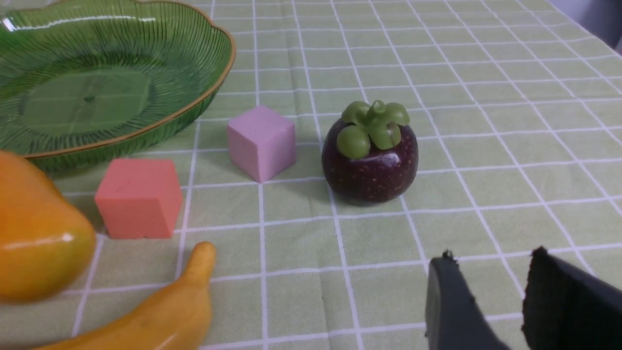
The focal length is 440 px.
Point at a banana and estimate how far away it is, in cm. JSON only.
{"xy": [167, 323], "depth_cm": 19.2}
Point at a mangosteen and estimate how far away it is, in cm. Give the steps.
Position in the image: (370, 151)
Edge pixels: (370, 105), (370, 204)
Apparent span = 204 - 105 = 99 px
True span ≈ 6.2 cm
Depth = focal length × true span / apparent span = 440 × 6.2 / 99 = 27.6 cm
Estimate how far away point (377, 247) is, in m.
0.270
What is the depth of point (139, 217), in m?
0.258
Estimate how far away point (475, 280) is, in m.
0.255
